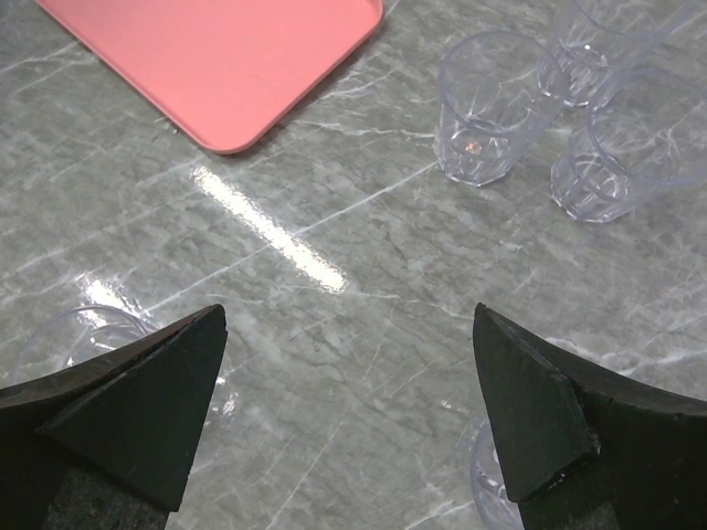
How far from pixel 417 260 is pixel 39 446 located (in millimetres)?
297

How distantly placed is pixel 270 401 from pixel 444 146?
245 mm

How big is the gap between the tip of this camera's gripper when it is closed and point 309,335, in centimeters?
19.0

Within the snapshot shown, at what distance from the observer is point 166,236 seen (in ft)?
1.17

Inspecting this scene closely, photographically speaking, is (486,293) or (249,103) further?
(249,103)

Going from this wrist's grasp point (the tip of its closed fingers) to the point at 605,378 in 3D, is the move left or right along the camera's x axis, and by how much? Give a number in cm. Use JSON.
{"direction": "right", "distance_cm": 5.3}

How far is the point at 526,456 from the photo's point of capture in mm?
100

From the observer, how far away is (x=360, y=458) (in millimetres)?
307

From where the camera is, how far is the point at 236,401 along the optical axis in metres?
0.32

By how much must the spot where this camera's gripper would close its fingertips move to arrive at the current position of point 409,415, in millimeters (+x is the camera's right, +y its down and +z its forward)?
(40, 92, 164)

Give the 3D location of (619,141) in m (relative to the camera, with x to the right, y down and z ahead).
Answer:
(0.221, -0.104, 0.369)

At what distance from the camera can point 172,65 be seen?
402 millimetres

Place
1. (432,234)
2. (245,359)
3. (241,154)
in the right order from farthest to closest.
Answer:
(241,154) > (432,234) > (245,359)

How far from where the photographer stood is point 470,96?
0.39 m

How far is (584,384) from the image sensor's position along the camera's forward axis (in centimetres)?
7.9

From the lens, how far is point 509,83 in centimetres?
38.7

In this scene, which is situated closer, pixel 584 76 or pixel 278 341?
pixel 278 341

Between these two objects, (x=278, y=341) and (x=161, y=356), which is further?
(x=278, y=341)

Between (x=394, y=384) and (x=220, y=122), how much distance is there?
26.9 cm

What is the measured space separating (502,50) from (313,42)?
17.5 centimetres

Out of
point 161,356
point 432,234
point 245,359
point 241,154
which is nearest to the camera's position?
point 161,356

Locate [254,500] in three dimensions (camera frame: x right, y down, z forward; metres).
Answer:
(-0.075, 0.167, 0.301)

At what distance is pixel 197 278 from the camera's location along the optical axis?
0.35 meters

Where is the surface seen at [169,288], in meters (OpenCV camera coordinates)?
(-0.153, 0.021, 0.346)

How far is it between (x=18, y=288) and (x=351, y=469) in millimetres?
304

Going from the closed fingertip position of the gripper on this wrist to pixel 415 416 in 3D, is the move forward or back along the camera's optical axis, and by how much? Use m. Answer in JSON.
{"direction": "forward", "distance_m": 0.164}

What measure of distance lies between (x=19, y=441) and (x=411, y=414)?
27.9 centimetres
